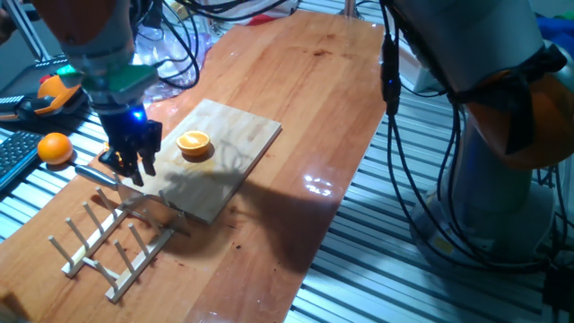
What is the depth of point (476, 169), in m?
0.664
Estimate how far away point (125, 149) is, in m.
0.721
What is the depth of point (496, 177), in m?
0.652
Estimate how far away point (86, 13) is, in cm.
54.5
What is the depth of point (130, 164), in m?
0.743
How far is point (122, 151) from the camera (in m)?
0.718
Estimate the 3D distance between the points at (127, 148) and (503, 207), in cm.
63.2
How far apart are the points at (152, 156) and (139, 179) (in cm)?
5.0
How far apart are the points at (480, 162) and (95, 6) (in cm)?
61.2
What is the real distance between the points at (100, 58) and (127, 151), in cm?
18.6
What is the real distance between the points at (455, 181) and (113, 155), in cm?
57.9
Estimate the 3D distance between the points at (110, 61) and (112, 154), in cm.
17.3
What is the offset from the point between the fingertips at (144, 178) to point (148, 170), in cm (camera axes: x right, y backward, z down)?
0.5, -0.7, -1.7
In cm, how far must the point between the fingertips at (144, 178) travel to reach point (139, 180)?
2.8
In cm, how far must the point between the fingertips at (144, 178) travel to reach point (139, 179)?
2.9
